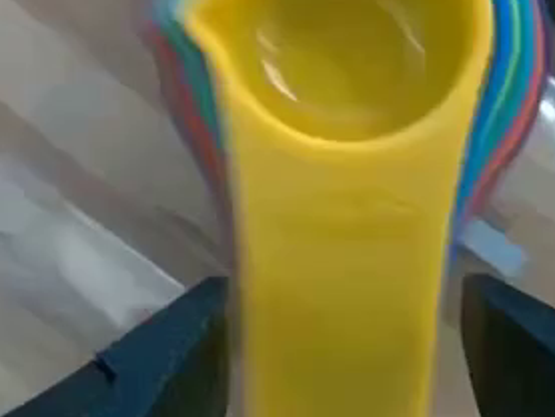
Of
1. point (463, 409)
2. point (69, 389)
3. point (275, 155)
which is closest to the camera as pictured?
point (69, 389)

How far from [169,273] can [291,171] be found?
0.10 m

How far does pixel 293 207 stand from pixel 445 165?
25mm

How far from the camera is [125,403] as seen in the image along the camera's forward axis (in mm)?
64

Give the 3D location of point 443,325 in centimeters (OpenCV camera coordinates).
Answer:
(4.8, 3.4, 18.6)

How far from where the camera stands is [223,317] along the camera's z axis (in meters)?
0.09

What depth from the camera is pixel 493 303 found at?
0.09 m

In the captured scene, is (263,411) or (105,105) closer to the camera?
(263,411)

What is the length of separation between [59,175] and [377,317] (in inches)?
4.69

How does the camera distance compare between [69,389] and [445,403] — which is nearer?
[69,389]

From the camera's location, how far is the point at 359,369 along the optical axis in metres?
0.11

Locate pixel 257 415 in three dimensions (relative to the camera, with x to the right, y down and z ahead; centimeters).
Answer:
(-0.3, 3.6, 11.5)

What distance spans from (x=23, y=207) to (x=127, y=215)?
0.03m

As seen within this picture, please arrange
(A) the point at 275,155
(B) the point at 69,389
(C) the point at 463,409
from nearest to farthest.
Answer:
(B) the point at 69,389
(A) the point at 275,155
(C) the point at 463,409

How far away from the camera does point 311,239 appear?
0.10m

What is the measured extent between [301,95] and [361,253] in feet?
0.10

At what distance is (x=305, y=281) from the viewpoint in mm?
106

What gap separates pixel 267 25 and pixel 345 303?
50mm

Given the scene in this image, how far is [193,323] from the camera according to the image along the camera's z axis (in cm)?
8.4

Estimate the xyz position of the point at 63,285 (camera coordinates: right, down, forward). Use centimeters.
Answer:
(-6.1, 2.2, 18.8)

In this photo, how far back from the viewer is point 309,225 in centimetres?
10.4

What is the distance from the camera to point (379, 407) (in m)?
0.11

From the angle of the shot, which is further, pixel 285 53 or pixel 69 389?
pixel 285 53
